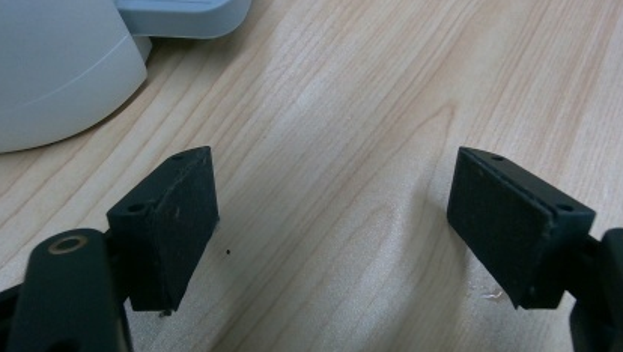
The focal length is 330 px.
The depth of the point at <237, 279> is 94 mm.
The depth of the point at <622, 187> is 108 mm.
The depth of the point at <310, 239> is 100 mm.
